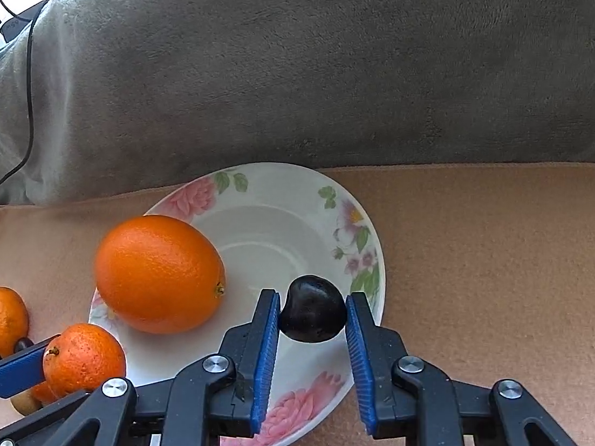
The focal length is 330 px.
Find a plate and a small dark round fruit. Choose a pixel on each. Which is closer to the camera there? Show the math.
Plate: at (278, 223), depth ≈ 20.0 cm
Small dark round fruit: at (314, 313), depth ≈ 11.0 cm
Depths: 11.0 < 20.0
Closer: small dark round fruit
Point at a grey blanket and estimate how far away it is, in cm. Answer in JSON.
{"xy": [347, 21], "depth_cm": 13.4}
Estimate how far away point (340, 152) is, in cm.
20.6
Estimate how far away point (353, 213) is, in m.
0.169
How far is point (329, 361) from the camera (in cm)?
13.1
